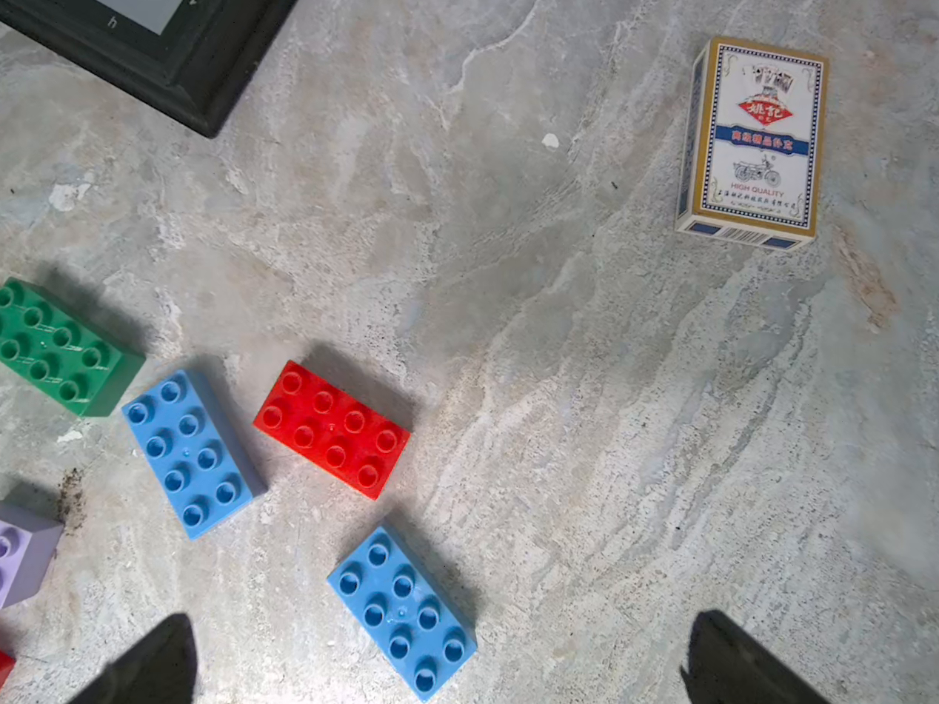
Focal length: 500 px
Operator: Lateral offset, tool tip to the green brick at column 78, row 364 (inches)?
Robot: left by 6.3in
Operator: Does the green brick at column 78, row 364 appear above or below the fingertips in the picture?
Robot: above
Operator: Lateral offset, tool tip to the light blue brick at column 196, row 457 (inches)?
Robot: left by 4.0in
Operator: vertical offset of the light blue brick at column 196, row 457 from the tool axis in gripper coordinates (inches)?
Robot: down by 1.7in
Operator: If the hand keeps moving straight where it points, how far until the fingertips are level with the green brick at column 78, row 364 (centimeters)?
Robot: 13.2cm
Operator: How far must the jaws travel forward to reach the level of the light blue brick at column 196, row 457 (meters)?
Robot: 0.108m
